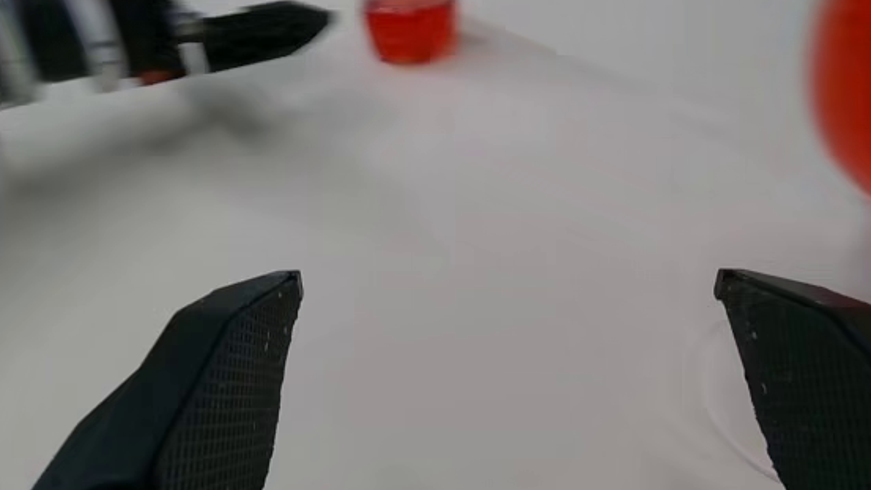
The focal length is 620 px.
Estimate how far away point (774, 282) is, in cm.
8.9
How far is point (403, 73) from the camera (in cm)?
40.5
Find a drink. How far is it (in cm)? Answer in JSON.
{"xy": [411, 22], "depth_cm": 39.2}
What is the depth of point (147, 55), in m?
0.308
